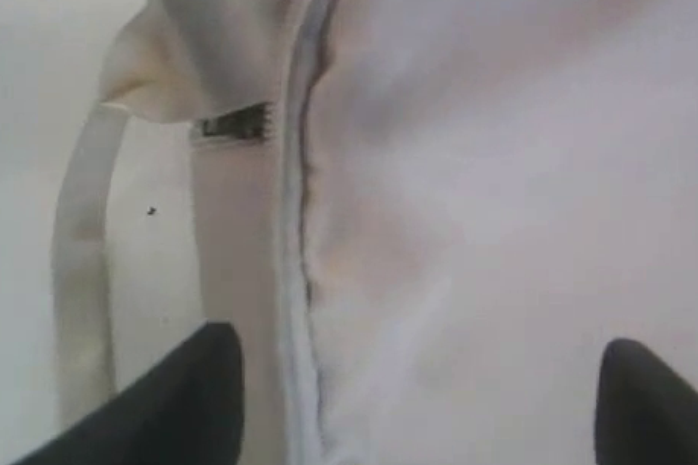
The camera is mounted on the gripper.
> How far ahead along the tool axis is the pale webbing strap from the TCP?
16.9 centimeters.
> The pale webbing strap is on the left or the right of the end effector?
Left.
